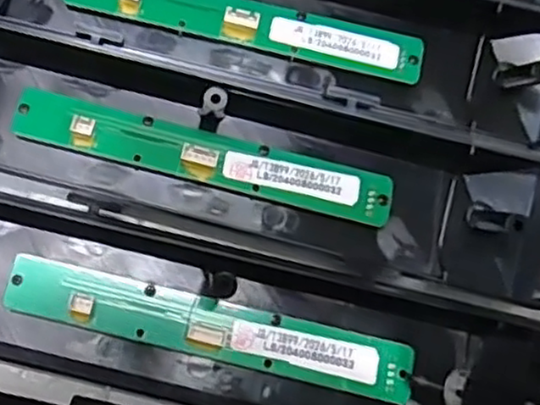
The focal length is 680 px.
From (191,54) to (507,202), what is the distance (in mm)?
128

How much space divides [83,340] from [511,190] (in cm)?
16.2

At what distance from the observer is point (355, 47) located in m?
0.260

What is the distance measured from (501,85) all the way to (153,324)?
0.159m

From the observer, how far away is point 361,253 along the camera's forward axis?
0.831 feet

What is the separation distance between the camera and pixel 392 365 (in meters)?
0.244

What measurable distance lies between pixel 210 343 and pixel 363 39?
125 millimetres

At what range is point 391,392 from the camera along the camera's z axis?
24.3 centimetres

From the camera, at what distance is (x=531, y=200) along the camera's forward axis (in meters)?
0.260

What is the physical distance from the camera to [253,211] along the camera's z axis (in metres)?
0.249

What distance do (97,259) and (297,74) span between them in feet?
0.332

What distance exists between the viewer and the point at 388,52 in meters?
0.261

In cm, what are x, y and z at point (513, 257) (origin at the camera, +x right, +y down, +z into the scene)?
(8.5, 1.8, 26.1)

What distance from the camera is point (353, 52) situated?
259 mm

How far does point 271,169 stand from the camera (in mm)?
247

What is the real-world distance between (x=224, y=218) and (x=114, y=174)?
4.3 centimetres

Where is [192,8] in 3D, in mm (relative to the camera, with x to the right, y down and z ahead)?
(-29, -74, 251)

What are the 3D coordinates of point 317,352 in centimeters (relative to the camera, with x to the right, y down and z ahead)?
(1.5, 5.0, 24.0)
